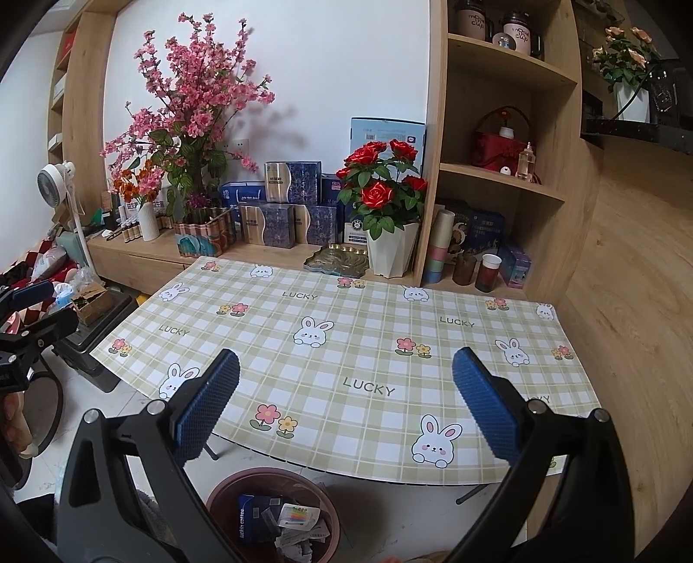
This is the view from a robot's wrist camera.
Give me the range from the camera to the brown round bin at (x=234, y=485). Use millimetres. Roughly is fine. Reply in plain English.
The depth is 385 millimeters.
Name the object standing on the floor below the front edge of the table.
a round waste bin
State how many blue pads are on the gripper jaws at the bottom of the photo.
There are two blue pads.
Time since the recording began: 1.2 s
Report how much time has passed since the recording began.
1.2 s have passed since the recording began.
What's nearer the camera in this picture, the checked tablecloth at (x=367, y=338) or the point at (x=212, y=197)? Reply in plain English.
Looks like the checked tablecloth at (x=367, y=338).
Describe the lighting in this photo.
The room is brightly and fairly evenly lit.
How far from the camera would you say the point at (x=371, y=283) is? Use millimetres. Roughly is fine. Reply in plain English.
The depth is 767 millimeters.
